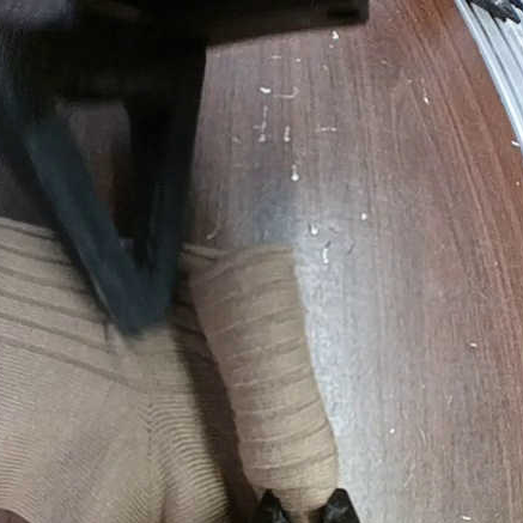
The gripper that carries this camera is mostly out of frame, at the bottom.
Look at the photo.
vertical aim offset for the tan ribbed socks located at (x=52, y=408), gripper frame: up 2.9 cm
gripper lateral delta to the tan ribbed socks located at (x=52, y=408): left 6.1 cm
